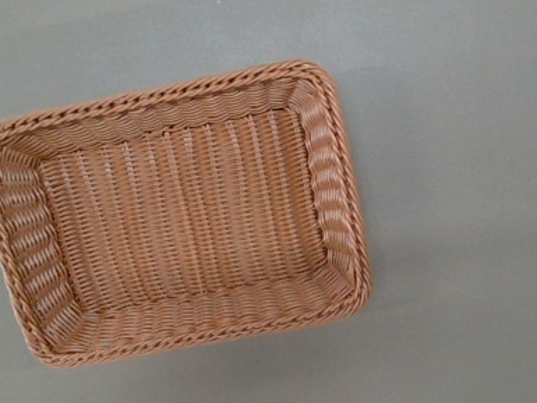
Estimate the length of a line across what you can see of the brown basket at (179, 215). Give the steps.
Real size ≈ 24.2 cm
Edges: (147, 91), (199, 342)
Size in pixels = √((199 − 147)² + (342 − 91)²) = 256 px
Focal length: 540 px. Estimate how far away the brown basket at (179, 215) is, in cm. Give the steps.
Depth = focal length × real size ÷ size in pixels = 540 × 24.2 ÷ 256 = 51.0 cm
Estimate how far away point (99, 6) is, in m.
0.54
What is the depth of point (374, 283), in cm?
57.6
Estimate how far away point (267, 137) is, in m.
0.55
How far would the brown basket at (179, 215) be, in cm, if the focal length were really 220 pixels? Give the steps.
Depth = focal length × real size ÷ size in pixels = 220 × 24.2 ÷ 256 = 20.8 cm
